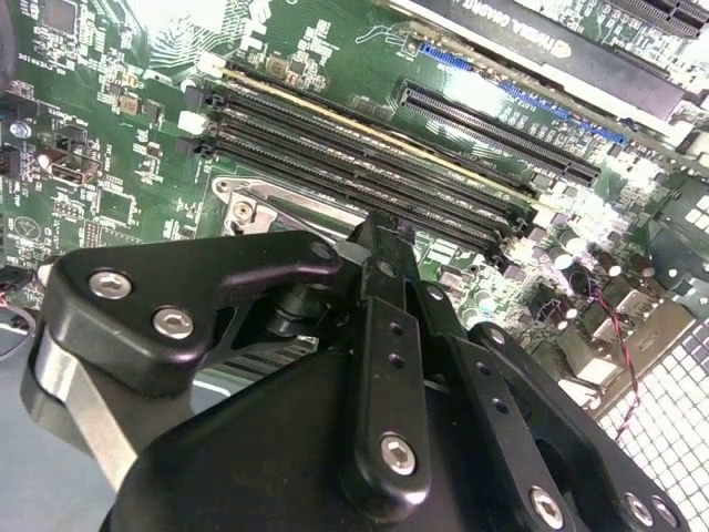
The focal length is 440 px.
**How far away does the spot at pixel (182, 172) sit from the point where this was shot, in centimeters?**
approx. 19.6 cm

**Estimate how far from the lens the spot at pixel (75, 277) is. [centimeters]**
approx. 6.8 cm

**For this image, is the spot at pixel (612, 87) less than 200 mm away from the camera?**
yes

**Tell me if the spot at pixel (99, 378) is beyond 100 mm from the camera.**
no

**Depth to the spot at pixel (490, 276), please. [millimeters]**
approx. 220 mm

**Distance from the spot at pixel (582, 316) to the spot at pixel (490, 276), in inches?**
approx. 2.3 in

